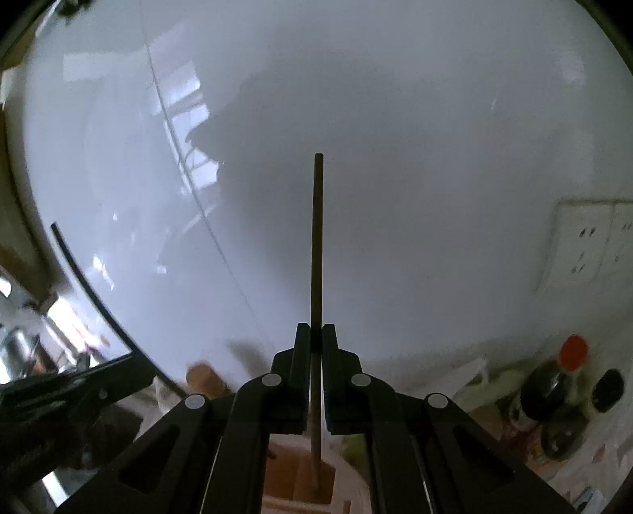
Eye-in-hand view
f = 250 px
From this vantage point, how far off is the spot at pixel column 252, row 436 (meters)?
0.054 meters
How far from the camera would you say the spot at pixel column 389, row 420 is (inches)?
2.3 inches
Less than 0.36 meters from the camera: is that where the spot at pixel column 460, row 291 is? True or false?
true
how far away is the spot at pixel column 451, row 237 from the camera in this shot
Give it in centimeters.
16.9 centimeters
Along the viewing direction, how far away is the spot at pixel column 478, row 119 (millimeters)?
121 millimeters
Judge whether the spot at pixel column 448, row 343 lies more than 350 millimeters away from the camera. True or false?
false
